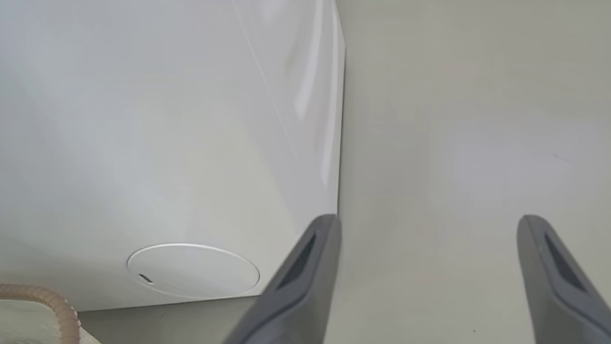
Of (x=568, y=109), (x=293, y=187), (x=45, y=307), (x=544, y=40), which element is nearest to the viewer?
(x=293, y=187)

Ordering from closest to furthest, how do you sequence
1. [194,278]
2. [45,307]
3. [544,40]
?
[45,307] → [194,278] → [544,40]

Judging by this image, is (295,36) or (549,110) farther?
(549,110)

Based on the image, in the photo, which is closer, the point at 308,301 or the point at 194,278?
the point at 308,301

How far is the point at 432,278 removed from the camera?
443 mm

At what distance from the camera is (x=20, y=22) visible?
241 mm

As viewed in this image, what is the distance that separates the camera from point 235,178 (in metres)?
0.327

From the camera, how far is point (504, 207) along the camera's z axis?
0.468 m

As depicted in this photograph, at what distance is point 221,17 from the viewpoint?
0.253 m

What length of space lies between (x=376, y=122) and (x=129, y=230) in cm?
33.0

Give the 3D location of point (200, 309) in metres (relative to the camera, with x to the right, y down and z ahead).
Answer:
(-0.104, 0.144, 0.506)

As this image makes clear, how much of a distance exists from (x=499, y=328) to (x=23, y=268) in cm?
42.7

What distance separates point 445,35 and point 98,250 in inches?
21.43

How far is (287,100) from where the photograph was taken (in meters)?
0.356

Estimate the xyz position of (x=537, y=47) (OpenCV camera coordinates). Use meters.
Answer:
(0.346, -0.187, 0.608)

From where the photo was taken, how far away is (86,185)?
0.342 metres

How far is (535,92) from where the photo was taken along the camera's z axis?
21.87 inches

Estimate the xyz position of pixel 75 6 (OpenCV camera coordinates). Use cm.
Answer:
(-10.4, -7.7, 23.1)

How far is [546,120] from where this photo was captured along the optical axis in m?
0.522

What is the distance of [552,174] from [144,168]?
41.6cm

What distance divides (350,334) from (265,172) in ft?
0.681

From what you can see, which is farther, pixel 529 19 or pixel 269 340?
pixel 529 19

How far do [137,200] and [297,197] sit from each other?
111 millimetres
